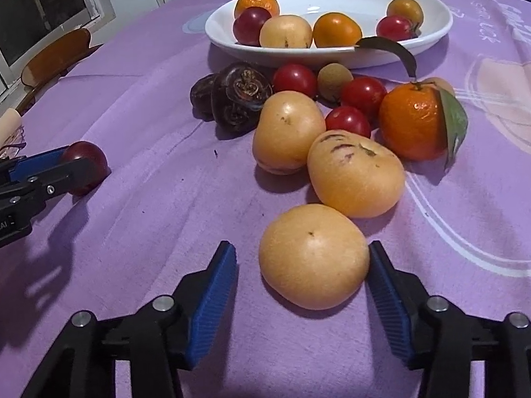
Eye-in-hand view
Can the hand, opened 0.025 m, get around the pale yellow fruit near x=312, y=252?

nope

How far is the pale yellow fruit near x=312, y=252 from me, looking through this camera (m)? Just the number.

0.101

